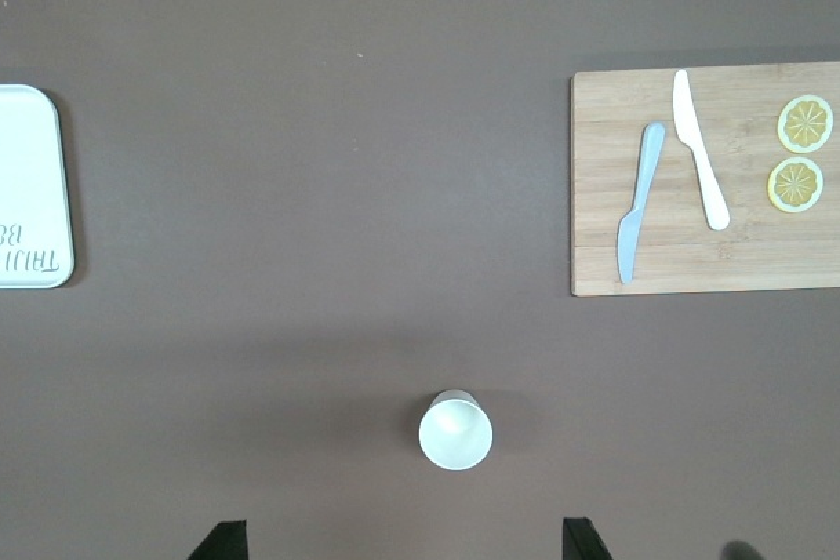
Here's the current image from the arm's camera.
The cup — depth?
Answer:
57.9cm
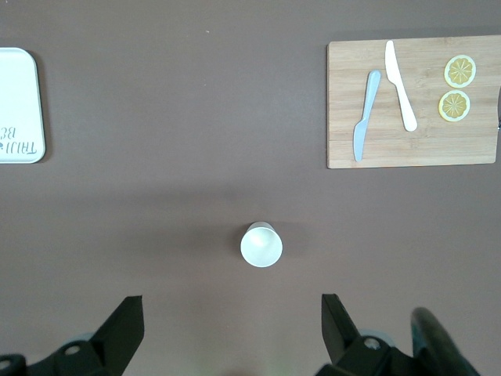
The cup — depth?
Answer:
57.8cm
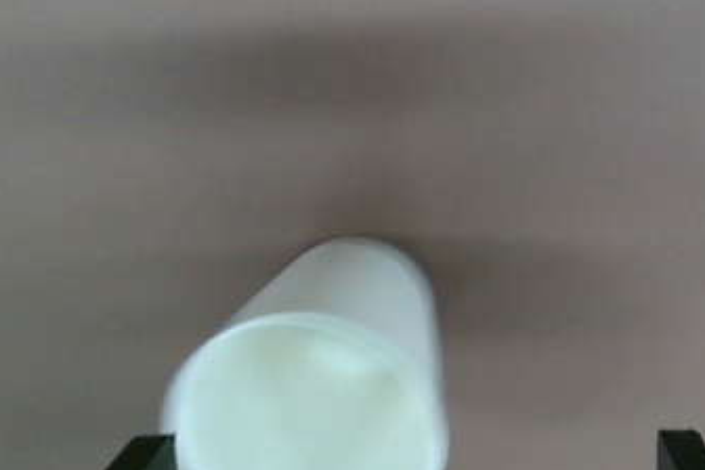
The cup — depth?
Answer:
24.9cm
